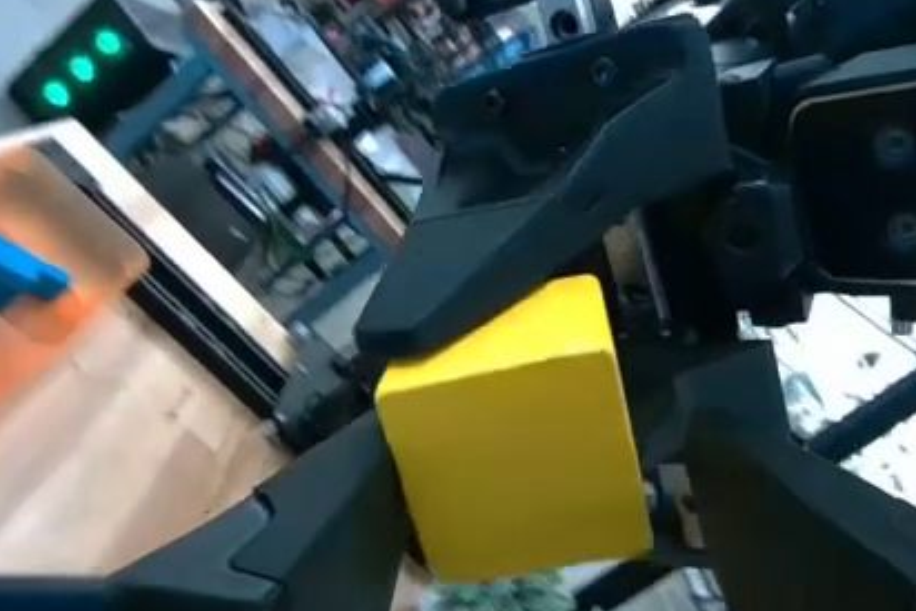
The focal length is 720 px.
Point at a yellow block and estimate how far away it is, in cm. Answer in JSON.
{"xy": [505, 427], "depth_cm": 9.7}
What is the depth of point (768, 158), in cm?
17.0
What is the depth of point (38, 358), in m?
0.46
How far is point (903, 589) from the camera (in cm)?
5.9
